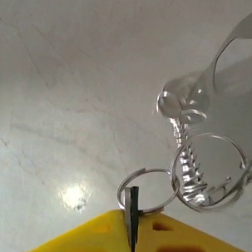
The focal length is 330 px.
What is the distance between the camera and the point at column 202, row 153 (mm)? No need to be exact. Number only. 238
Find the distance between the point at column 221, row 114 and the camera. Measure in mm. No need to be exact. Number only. 231
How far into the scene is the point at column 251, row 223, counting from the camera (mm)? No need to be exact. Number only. 230
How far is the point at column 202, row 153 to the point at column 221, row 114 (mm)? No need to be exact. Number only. 31
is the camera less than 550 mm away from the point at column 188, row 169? yes
